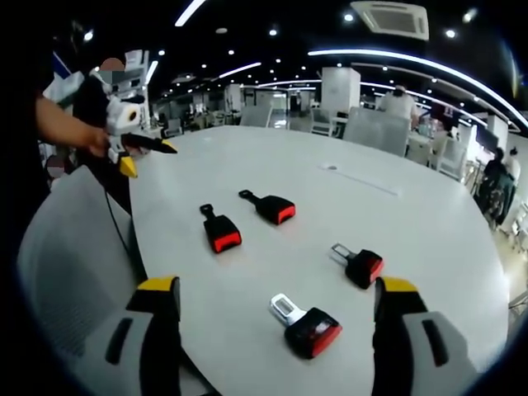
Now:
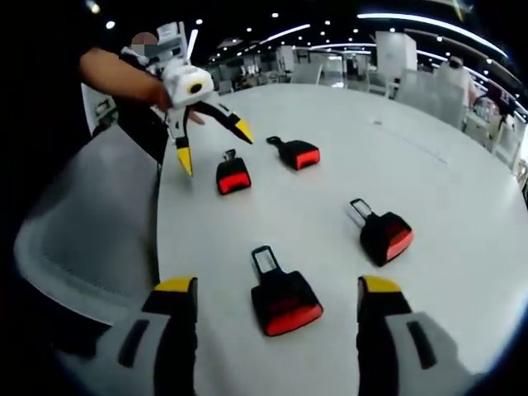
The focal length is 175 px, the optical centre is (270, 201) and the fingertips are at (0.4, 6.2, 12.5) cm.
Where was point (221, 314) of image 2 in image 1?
[261, 357]
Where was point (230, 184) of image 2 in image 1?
[223, 243]
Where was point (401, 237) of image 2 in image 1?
[376, 266]
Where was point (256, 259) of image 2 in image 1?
[276, 306]
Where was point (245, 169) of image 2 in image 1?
[235, 228]
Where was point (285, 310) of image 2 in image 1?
[320, 335]
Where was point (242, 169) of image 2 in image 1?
[233, 228]
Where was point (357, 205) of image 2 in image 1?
[337, 248]
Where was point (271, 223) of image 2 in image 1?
[271, 274]
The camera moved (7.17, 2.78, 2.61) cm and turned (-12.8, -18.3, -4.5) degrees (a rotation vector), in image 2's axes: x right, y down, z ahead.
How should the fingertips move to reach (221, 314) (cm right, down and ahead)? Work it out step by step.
In image 1: (261, 357)
Lens distortion: large, but it mostly cancels out here
With the camera's turn undone = (261, 357) rotated by (12.8, 18.3, 4.5) degrees = (306, 301)
Disparity in x = 306 - 221 = 85 px
Pixels from centre = 306 - 270 = 36 px
Depth = (focal length * move right - pixels from centre * move ahead) / disparity = (175 * 7.17 - 36 * 2.61) / 85 = (1254.75 - 93.96) / 85 = 1160.79 / 85 = 13.7 cm
Right of the camera: about -4.7 cm
Down from the camera: about 10.9 cm
From the fingertips = (right, down, depth) - fingertips = (-4.7, 10.9, 13.7) - (0.4, 6.2, 12.5) = (-5.1, 4.7, 1.2) cm
Between the fingers? no
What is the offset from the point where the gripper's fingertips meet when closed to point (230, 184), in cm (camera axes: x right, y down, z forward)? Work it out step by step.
In image 1: (223, 243)
Lens distortion: small
With the camera's turn undone = (223, 243) rotated by (12.8, 18.3, 4.5) degrees = (279, 201)
Disparity in x = 279 - 230 = 49 px
Pixels from centre = 279 - 270 = 9 px
Depth = (focal length * move right - pixels from centre * move ahead) / disparity = (175 * 7.17 - 9 * 2.61) / 49 = (1254.75 - 23.49) / 49 = 1231.26 / 49 = 25.1 cm
Right of the camera: about -5.9 cm
Down from the camera: about -2.5 cm
From the fingertips = (right, down, depth) - fingertips = (-5.9, -2.5, 25.1) - (0.4, 6.2, 12.5) = (-6.3, -8.7, 12.6) cm
Between the fingers? no
